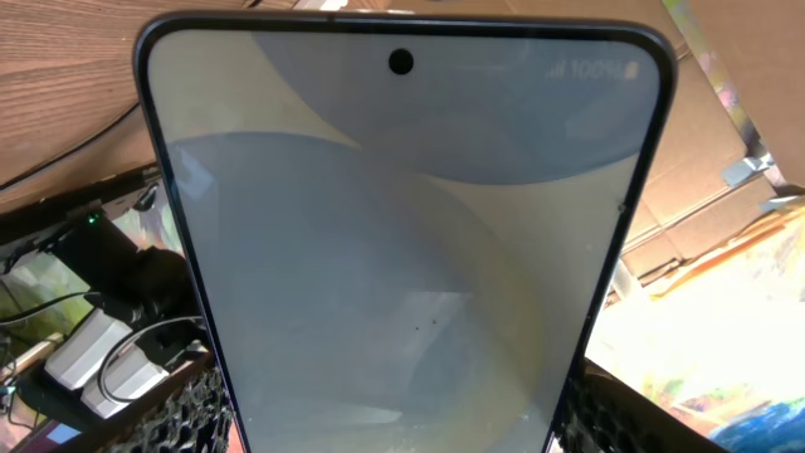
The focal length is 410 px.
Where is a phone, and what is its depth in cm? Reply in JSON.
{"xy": [404, 155], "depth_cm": 6.1}
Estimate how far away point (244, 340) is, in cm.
8.1
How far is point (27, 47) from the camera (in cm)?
23.5
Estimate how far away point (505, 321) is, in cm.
7.4
